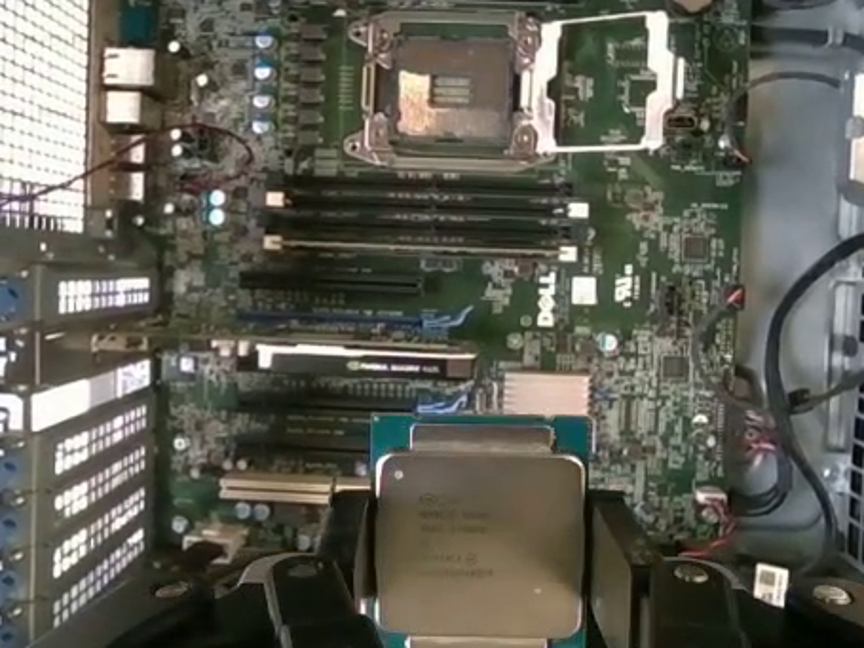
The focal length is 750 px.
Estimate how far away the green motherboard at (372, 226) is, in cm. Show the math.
Real size ≈ 28.8 cm
Endpoints: (154, 226), (739, 226)
Apparent size = 739 - 154 = 585 px
Depth = focal length * real size / apparent size = 750 * 28.8 / 585 = 36.9 cm
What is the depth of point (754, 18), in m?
0.376
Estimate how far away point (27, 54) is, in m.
0.287
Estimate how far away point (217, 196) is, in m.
0.363
